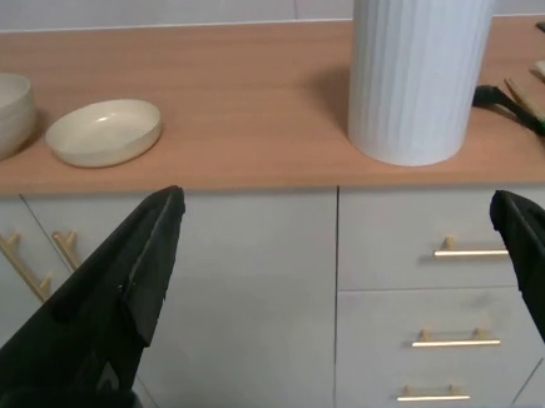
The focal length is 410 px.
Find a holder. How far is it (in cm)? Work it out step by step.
Pixel: (419, 68)
Opposite edges: (351, 71), (477, 77)
Span in the image = √((477 - 351)² + (77 - 71)²) = 126 px
Actual span ≈ 12.6 cm
Depth = focal length · actual span / span in the image = 410 · 12.6 / 126 = 41.0 cm
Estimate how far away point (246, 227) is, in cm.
51.9
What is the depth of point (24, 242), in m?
0.532
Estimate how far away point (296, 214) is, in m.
0.503
